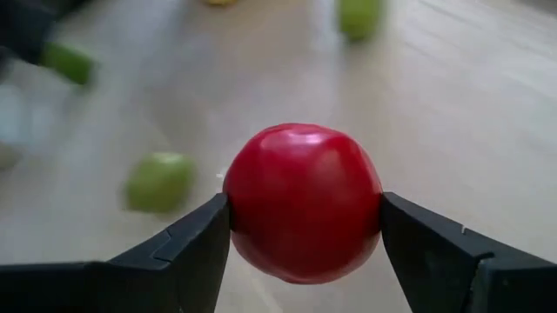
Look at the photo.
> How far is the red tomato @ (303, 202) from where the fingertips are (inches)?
0.6 in
